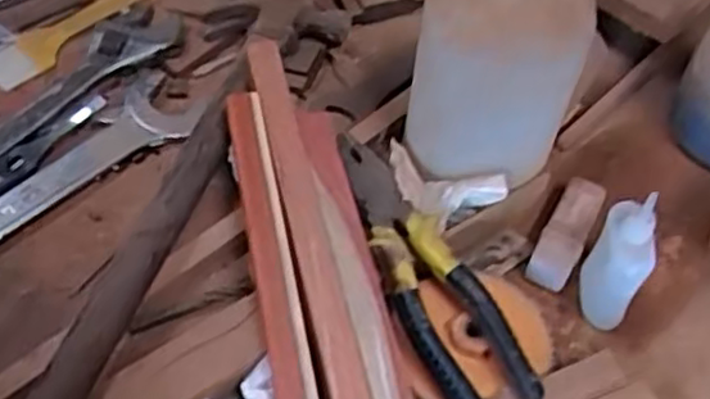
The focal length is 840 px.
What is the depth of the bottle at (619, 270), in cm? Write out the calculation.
Endpoints: (656, 192), (591, 326)
Physical span ≈ 8.6 cm
Span in pixels = √((656 - 591)² + (326 - 192)²) = 149 px
Distance from the camera = focal length · physical span / span in pixels = 840 · 8.6 / 149 = 48.5 cm
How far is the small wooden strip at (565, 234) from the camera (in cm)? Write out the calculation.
Endpoints: (589, 180), (541, 287)
Physical span ≈ 7.5 cm
Span in pixels = √((589 - 541)² + (287 - 180)²) = 117 px
Distance from the camera = focal length · physical span / span in pixels = 840 · 7.5 / 117 = 53.8 cm
